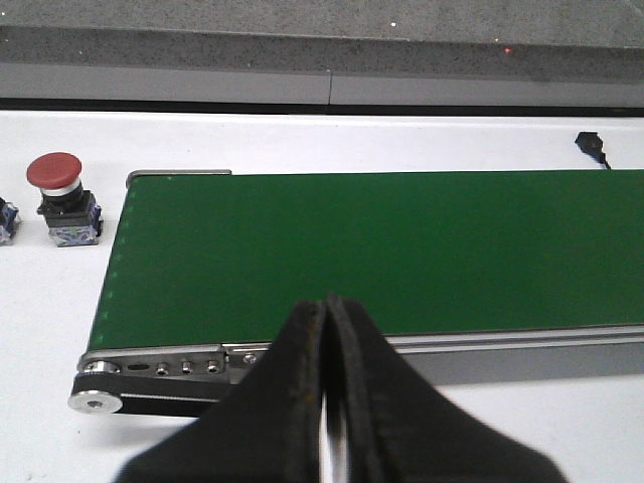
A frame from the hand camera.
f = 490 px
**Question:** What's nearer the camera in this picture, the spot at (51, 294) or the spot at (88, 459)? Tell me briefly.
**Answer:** The spot at (88, 459), by the look of it.

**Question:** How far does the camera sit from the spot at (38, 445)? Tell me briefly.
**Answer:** About 31.0 cm.

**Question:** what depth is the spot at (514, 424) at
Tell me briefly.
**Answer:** Approximately 34.0 cm.

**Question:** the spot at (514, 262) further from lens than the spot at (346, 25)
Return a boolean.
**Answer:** false

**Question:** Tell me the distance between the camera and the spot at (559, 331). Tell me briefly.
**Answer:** Estimated at 31.5 cm.

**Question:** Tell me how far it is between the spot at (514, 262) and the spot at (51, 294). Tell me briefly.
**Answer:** They're about 34.9 cm apart.

